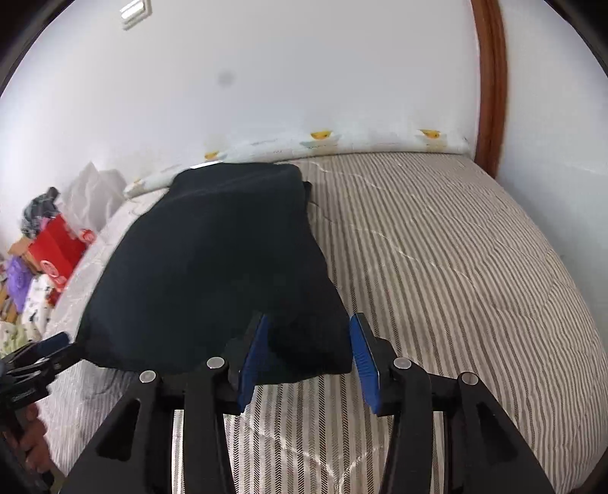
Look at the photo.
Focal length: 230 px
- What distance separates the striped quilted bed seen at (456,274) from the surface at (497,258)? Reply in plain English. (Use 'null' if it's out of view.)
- The distance of the striped quilted bed seen at (456,274) from the surface at (497,258) is about 7.6 centimetres.
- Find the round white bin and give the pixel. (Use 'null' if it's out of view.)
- null
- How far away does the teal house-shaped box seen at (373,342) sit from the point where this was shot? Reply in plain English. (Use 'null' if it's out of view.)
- null
